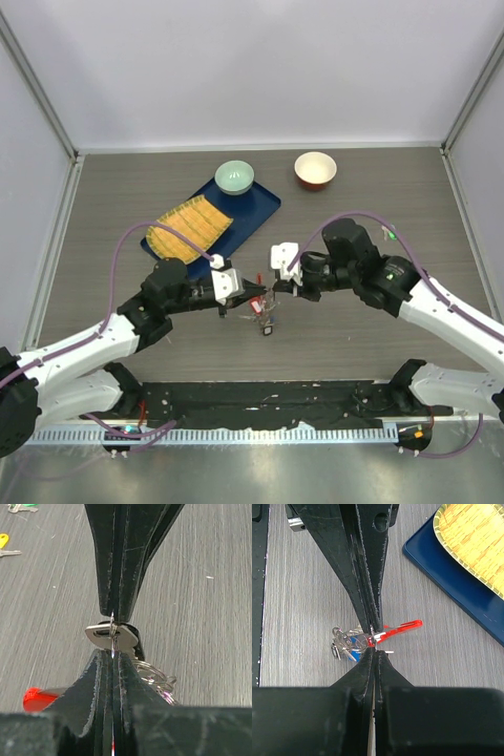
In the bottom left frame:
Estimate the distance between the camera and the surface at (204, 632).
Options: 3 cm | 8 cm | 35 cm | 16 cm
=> 35 cm
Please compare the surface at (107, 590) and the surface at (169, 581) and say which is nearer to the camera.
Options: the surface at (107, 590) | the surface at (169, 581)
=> the surface at (107, 590)
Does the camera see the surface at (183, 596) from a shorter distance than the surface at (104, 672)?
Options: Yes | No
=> No
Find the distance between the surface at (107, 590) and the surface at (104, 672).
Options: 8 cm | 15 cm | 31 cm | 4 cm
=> 4 cm
